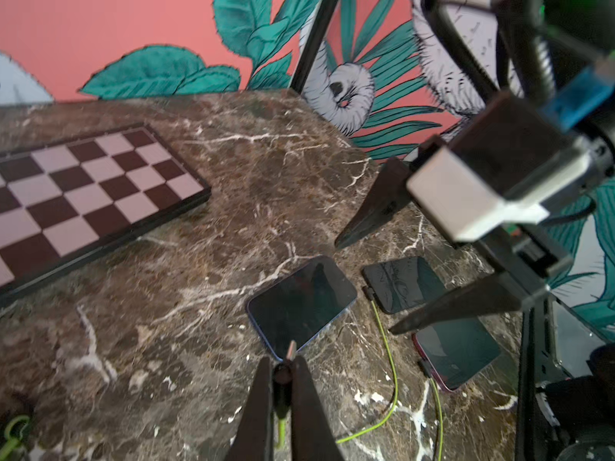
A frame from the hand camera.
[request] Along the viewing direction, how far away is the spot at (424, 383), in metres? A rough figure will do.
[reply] 0.34 m
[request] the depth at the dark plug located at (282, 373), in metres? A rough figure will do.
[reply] 0.09 m
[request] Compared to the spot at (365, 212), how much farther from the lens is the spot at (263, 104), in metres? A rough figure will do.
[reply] 0.39 m
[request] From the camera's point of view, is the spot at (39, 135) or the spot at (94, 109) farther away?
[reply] The spot at (94, 109)
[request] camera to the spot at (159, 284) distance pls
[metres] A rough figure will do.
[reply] 0.26 m
